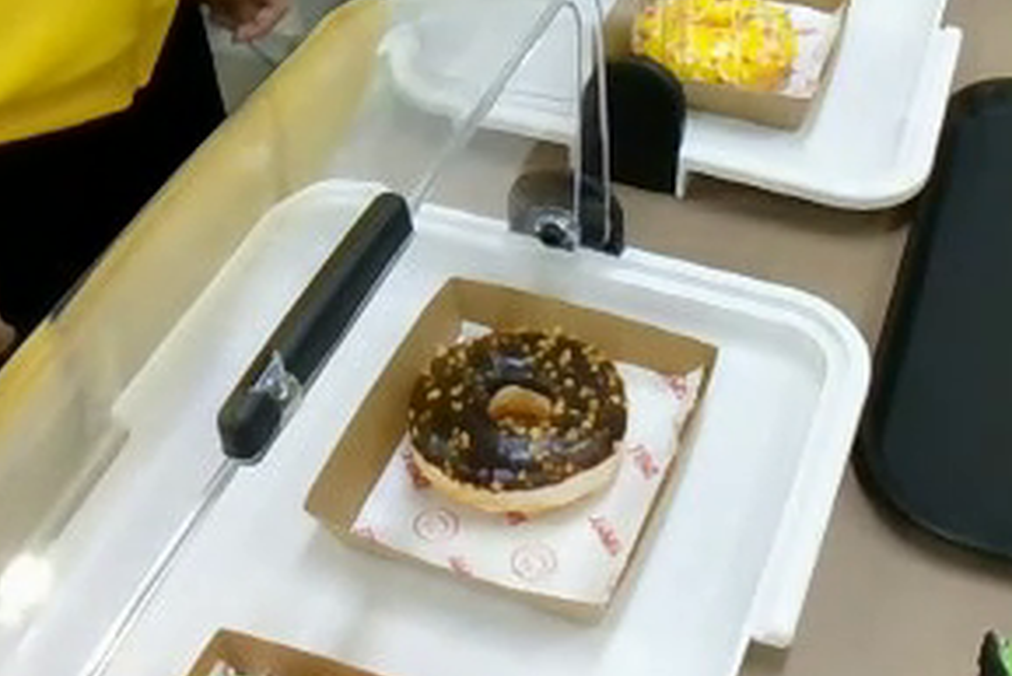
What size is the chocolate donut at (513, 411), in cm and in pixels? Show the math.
Real span ≈ 8.9 cm
Edges: (411, 422), (625, 422)
Span in pixels = 625 - 411 = 214 px
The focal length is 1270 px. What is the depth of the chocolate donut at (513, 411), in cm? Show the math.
Depth = focal length * real span / span in pixels = 1270 * 8.9 / 214 = 52.8 cm
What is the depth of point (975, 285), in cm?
61.5
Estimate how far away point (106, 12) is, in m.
0.72
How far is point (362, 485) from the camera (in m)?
0.52
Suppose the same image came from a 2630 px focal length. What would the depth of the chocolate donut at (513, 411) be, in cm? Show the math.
Depth = focal length * real span / span in pixels = 2630 * 8.9 / 214 = 109.4 cm
